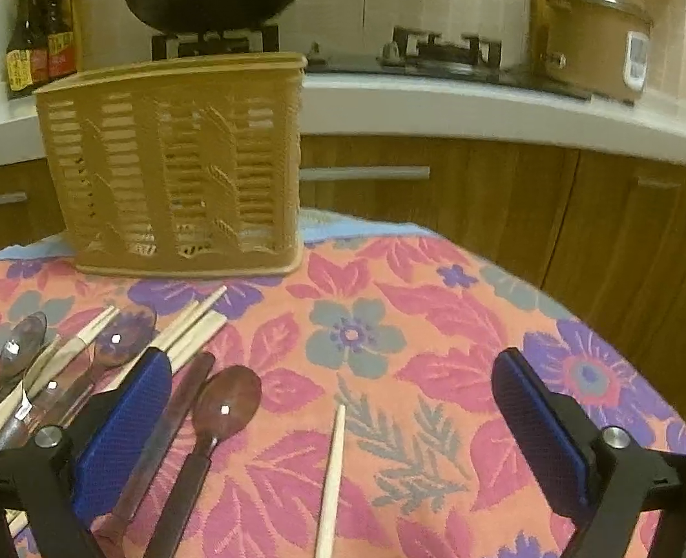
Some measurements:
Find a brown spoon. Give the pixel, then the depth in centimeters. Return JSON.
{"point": [228, 400], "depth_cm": 19}
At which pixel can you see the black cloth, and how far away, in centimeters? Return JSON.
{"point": null, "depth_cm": null}
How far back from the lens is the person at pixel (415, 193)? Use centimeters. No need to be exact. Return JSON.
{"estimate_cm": null}
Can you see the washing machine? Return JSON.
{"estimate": false}
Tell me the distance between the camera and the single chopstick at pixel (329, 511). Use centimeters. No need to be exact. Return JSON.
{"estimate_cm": 15}
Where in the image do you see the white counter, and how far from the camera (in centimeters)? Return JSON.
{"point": [465, 110], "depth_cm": 38}
